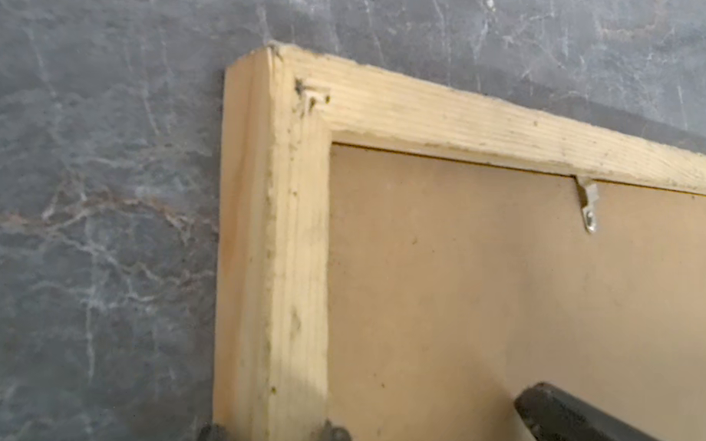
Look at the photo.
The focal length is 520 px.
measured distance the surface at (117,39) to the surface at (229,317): 0.06 m
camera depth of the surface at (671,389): 0.22 m
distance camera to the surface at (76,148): 0.09 m
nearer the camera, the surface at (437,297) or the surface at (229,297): the surface at (229,297)
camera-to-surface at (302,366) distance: 0.10 m
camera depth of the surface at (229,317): 0.10 m
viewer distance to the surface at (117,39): 0.09 m
